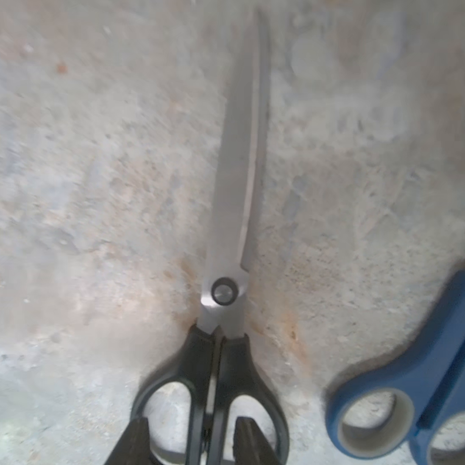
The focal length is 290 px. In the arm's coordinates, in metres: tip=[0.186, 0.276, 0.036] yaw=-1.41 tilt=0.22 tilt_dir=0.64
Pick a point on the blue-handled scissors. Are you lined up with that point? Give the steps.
Blue-handled scissors: at (436, 380)
Where the gripper would land: (199, 390)
Offset right in the image ≈ 0.087 m
Offset up in the image ≈ 0.007 m
Image right, in the arm's axes = (cos(yaw), sin(yaw)) = (cos(-1.41), sin(-1.41)) = (0.160, -0.987)
Image up, in the arm's axes = (-sin(yaw), cos(yaw)) = (0.987, 0.160)
Move = offset right × image right + offset up × image up = 0.087 × (0.160, -0.987) + 0.007 × (0.987, 0.160) = (0.021, -0.085) m
Target = tip + move = (0.186, 0.276) + (0.021, -0.085) = (0.207, 0.191) m
Length of the move = √(0.021² + (-0.085)²) = 0.088 m
Lined up (within 0.02 m)? 0.088 ≥ 0.02, so no
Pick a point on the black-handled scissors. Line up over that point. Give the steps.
Black-handled scissors: at (213, 355)
Where the gripper would land: (199, 390)
Offset right in the image ≈ 0.005 m
Offset up in the image ≈ 0.012 m
Image right, in the arm's axes = (cos(yaw), sin(yaw)) = (cos(-1.41), sin(-1.41)) = (0.160, -0.987)
Image up, in the arm's axes = (-sin(yaw), cos(yaw)) = (0.987, 0.160)
Move = offset right × image right + offset up × image up = 0.005 × (0.160, -0.987) + 0.012 × (0.987, 0.160) = (0.013, -0.003) m
Target = tip + move = (0.186, 0.276) + (0.013, -0.003) = (0.199, 0.273) m
Length of the move = √(0.013² + (-0.003)²) = 0.013 m
Already lined up (within 0.02 m)? 0.013 < 0.02, so yes
